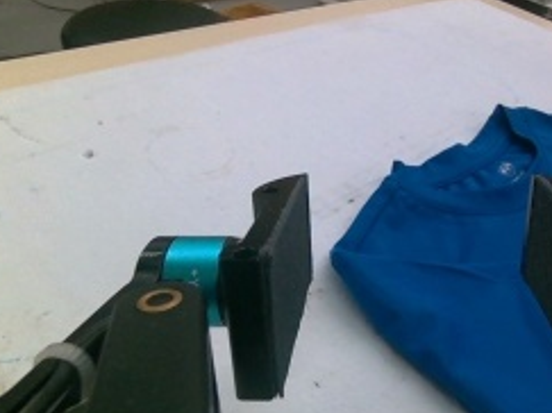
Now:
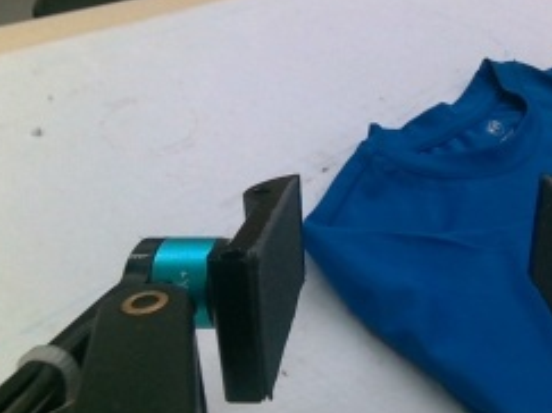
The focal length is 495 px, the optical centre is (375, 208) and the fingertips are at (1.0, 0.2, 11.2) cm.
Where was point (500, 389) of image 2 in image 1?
[513, 407]
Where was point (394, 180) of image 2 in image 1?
[415, 213]
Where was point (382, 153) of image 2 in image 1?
[405, 188]
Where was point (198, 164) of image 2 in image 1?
[236, 190]
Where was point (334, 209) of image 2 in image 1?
[361, 237]
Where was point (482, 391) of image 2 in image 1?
[497, 408]
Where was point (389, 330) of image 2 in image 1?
[413, 350]
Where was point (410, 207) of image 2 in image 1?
[429, 239]
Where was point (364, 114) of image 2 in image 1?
[387, 151]
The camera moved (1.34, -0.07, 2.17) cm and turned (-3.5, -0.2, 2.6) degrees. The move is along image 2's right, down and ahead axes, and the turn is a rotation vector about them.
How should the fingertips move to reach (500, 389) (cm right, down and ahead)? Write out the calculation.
In image 1: (513, 407)
Lens distortion: small
Corrected for the turn = (513, 407) rotated by (3.5, 0.2, -2.6) degrees = (520, 367)
Shift in y = 367 - 389 = -22 px
Pixels from centre = 367 - 208 = 159 px
Depth = (focal length * move down - pixels from centre * move ahead) / shift = (495 * (-0.07) - 159 * 2.17) / (-22) = (-34.65 - 345.03) / (-22) = -379.68 / (-22) = 17.3 cm
Right of the camera = (x - centre x) * depth / focal length = (500 - 375) * 17.3 / 495 = 4.4 cm
Down from the camera = (y - centre y) * depth / focal length = (389 - 208) * 17.3 / 495 = 6.3 cm
From the fingertips = (right, down, depth) - fingertips = (4.4, 6.3, 17.3) - (1.0, 0.2, 11.2) = (3.4, 6.1, 6.1) cm
Between the fingers? no
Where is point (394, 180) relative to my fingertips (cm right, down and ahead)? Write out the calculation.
In image 1: (415, 213)
Lens distortion: small
Corrected for the turn = (415, 213) rotated by (3.5, 0.2, -2.6) degrees = (416, 181)
Shift in x = 416 - 394 = 22 px
Pixels from centre = 416 - 375 = 41 px
Depth = (focal length * move right - pixels from centre * move ahead) / shift = (495 * 1.34 - 41 * 2.17) / 22 = (663.3 - 88.97) / 22 = 574.33 / 22 = 26.1 cm
Right of the camera = (x - centre x) * depth / focal length = (394 - 375) * 26.1 / 495 = 1.0 cm
Down from the camera = (y - centre y) * depth / focal length = (180 - 208) * 26.1 / 495 = -1.5 cm
From the fingertips = (right, down, depth) - fingertips = (1.0, -1.5, 26.1) - (1.0, 0.2, 11.2) = (0.0, -1.7, 14.9) cm
Between the fingers? no
